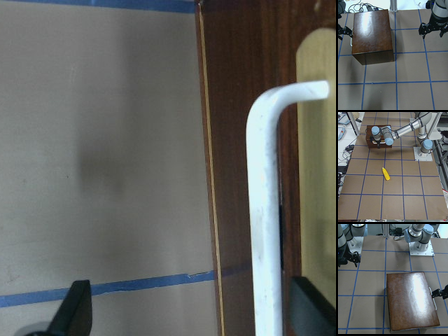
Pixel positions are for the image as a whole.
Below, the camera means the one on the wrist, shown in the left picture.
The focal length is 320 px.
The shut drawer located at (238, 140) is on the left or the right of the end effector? right
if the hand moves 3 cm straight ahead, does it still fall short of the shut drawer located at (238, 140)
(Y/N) Y
